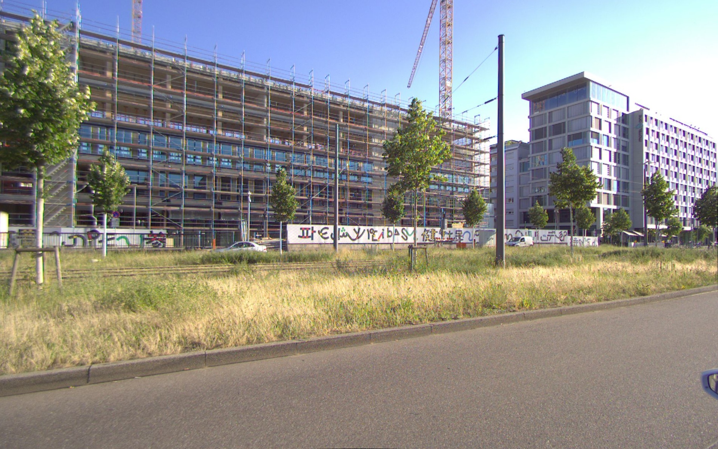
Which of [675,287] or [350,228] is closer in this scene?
[675,287]

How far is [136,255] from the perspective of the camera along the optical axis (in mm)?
17943

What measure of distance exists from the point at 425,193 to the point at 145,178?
39384mm

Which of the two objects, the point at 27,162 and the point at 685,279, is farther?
the point at 685,279

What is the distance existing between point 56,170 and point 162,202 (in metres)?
9.45

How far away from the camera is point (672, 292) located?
8.95 metres

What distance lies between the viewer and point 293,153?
47286mm

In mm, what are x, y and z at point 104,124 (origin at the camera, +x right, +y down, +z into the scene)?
(-26148, -10027, 37465)

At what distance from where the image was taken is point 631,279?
988 cm

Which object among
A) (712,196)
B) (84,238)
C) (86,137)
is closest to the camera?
(712,196)

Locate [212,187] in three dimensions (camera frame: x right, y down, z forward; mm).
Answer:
(-16695, -4275, 41279)

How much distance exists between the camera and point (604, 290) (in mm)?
8492

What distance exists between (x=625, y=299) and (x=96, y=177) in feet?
78.6

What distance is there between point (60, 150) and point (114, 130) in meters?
36.1

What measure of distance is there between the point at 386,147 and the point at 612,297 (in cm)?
814

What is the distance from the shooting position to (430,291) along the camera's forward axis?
7857 mm

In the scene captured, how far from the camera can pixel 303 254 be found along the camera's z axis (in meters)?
21.9

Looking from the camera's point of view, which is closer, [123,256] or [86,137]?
[123,256]

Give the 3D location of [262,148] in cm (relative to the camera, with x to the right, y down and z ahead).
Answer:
(-1237, -946, 4592)

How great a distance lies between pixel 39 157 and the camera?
7.52 meters

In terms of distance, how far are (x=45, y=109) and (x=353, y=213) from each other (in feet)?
151

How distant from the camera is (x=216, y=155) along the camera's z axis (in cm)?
4311

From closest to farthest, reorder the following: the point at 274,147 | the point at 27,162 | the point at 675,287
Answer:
1. the point at 27,162
2. the point at 675,287
3. the point at 274,147
